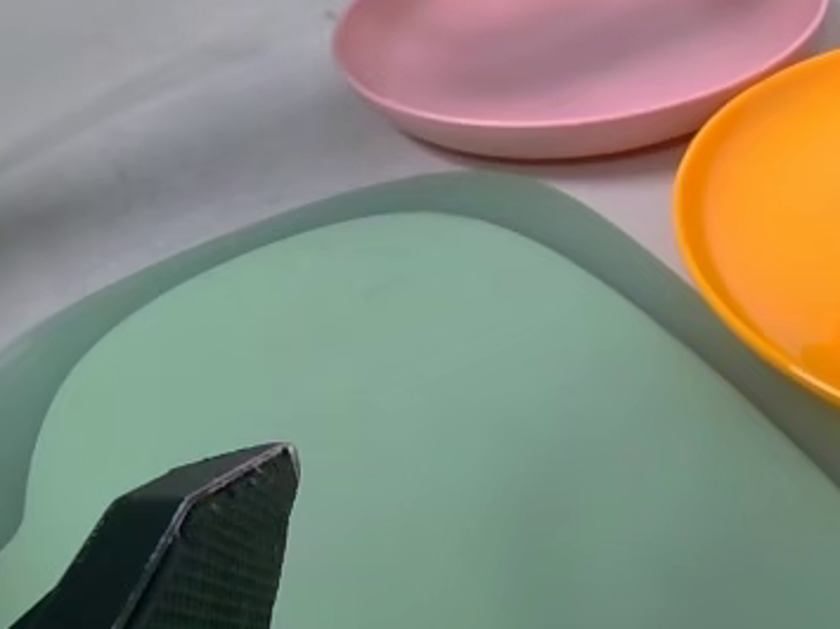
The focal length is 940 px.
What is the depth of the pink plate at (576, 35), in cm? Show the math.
True size ≈ 18.4 cm
Edges: (342, 65), (828, 4)
Apparent size = √((828 − 342)² + (65 − 4)²) = 490 px
Distance = focal length × true size / apparent size = 940 × 18.4 / 490 = 35.3 cm
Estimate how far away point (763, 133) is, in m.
0.295
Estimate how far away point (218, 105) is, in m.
0.389
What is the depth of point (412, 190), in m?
0.319
